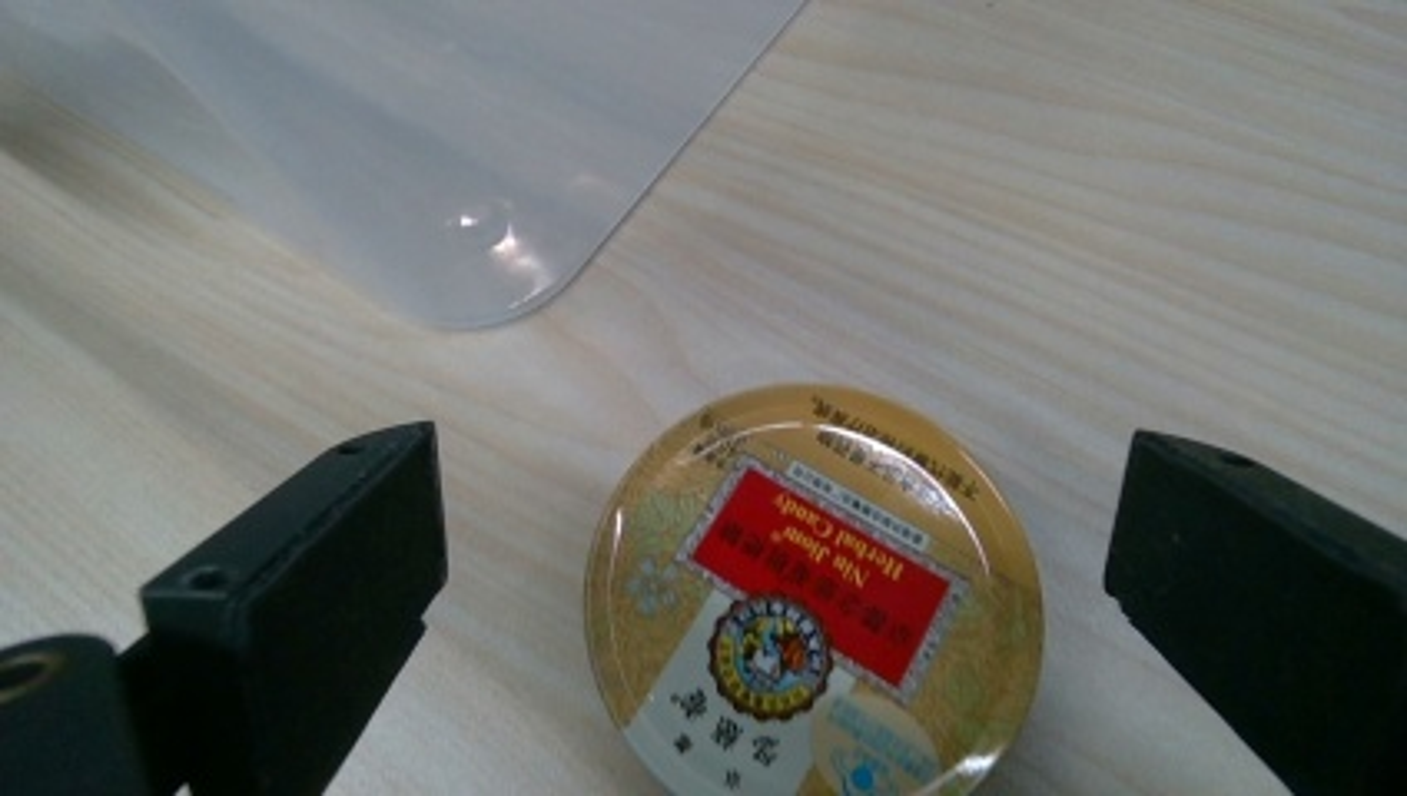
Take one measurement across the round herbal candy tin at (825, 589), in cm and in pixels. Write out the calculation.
Real size ≈ 6.8 cm
Edge pixels: (589, 586), (1040, 592)
Apparent size = √((1040 − 589)² + (592 − 586)²) = 451 px
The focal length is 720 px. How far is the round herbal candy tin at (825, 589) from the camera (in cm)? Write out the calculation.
Depth = focal length × real size / apparent size = 720 × 6.8 / 451 = 10.9 cm
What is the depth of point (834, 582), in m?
0.110
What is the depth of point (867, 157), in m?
0.173
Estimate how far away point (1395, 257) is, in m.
0.155
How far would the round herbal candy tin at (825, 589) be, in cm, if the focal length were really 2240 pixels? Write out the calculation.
Depth = focal length × real size / apparent size = 2240 × 6.8 / 451 = 33.8 cm
